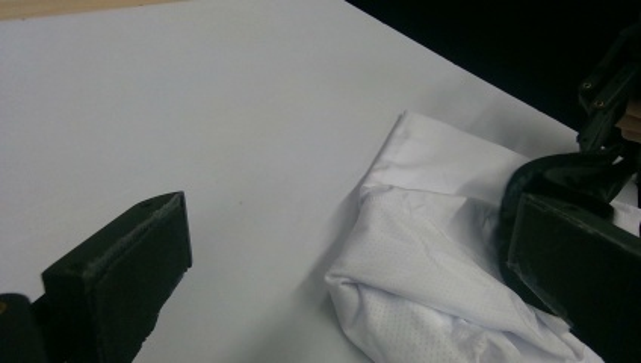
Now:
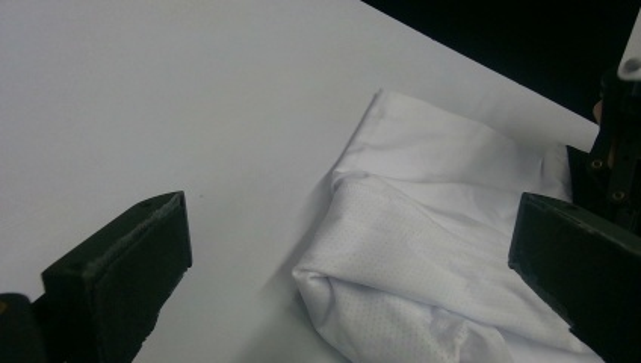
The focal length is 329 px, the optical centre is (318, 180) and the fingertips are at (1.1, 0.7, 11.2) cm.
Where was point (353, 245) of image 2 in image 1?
[380, 254]
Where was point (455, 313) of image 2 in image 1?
[475, 324]
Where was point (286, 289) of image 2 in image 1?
[317, 293]
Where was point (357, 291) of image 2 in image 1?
[384, 297]
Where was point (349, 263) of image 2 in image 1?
[377, 271]
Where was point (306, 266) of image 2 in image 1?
[337, 272]
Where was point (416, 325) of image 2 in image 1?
[438, 333]
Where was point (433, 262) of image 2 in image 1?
[454, 273]
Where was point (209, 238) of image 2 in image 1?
[246, 241]
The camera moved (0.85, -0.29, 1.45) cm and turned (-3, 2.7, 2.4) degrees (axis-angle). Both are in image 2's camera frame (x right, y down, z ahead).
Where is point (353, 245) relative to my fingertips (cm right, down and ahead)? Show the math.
In image 1: (380, 254)
Lens distortion: small
With the camera's turn undone = (380, 254) rotated by (3, -2.7, -2.4) degrees = (366, 233)
Shift in x = 366 - 353 = 13 px
Pixels from centre = 366 - 318 = 48 px
Depth = (focal length × move right - pixels from centre × move ahead) / shift = (329 × 0.85 - 48 × 1.45) / 13 = (279.65 - 69.6) / 13 = 210.05 / 13 = 16.2 cm
Right of the camera = (x - centre x) × depth / focal length = (353 - 318) × 16.2 / 329 = 1.7 cm
Down from the camera = (y - centre y) × depth / focal length = (245 - 180) × 16.2 / 329 = 3.2 cm
From the fingertips = (right, down, depth) - fingertips = (1.7, 3.2, 16.2) - (1.1, 0.7, 11.2) = (0.6, 2.5, 5.0) cm
If I closed now, would that point be between the fingertips? no
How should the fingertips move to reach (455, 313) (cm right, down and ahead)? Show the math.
In image 1: (475, 324)
Lens distortion: small
With the camera's turn undone = (475, 324) rotated by (3, -2.7, -2.4) degrees = (459, 295)
Shift in y = 295 - 313 = -18 px
Pixels from centre = 295 - 180 = 115 px
Depth = (focal length × move down - pixels from centre × move ahead) / shift = (329 × (-0.29) - 115 × 1.45) / (-18) = (-95.41 - 166.75) / (-18) = -262.16 / (-18) = 14.6 cm
Right of the camera = (x - centre x) × depth / focal length = (455 - 318) × 14.6 / 329 = 6.1 cm
Down from the camera = (y - centre y) × depth / focal length = (313 - 180) × 14.6 / 329 = 5.9 cm
From the fingertips = (right, down, depth) - fingertips = (6.1, 5.9, 14.6) - (1.1, 0.7, 11.2) = (5.0, 5.2, 3.4) cm
If I closed now, would that point be between the fingertips? no
